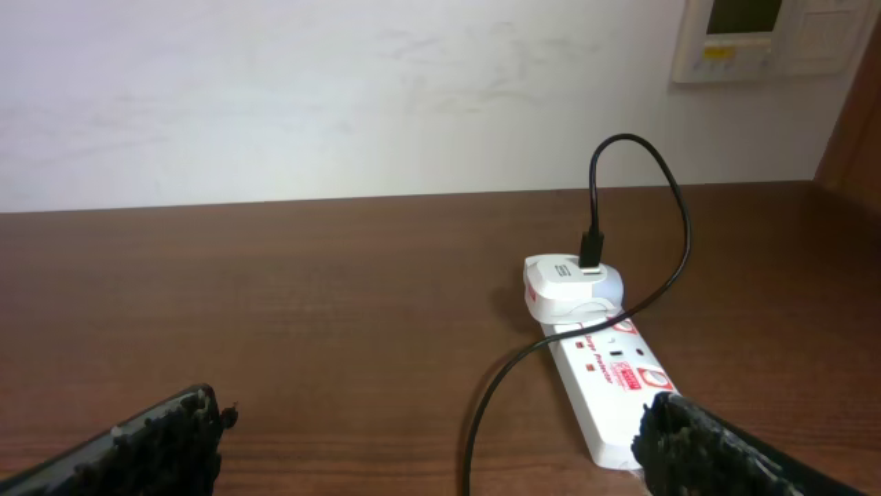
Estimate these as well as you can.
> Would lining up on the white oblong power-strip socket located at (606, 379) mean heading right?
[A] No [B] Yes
B
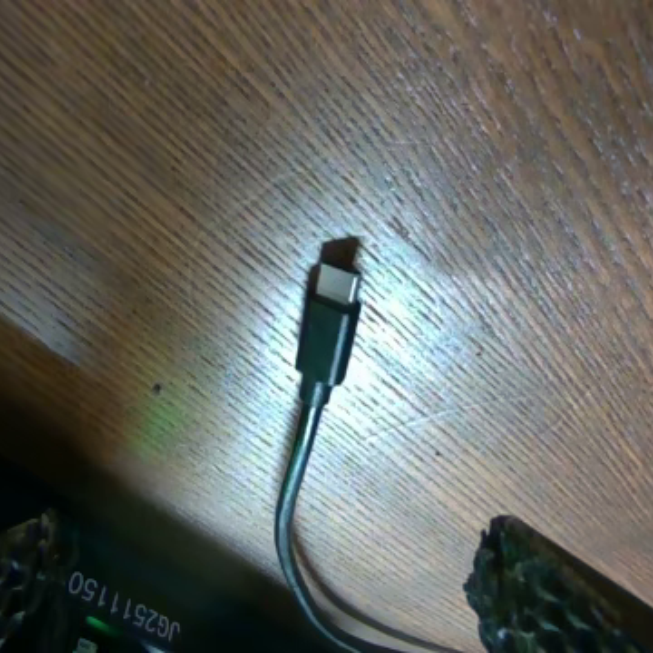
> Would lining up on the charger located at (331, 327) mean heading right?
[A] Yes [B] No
A
